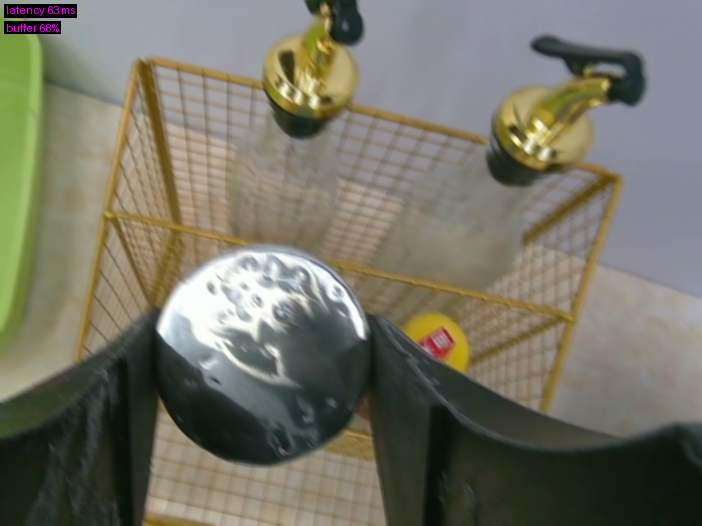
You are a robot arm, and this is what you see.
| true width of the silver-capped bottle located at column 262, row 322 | 5.5 centimeters |
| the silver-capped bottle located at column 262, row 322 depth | 12.4 centimeters |
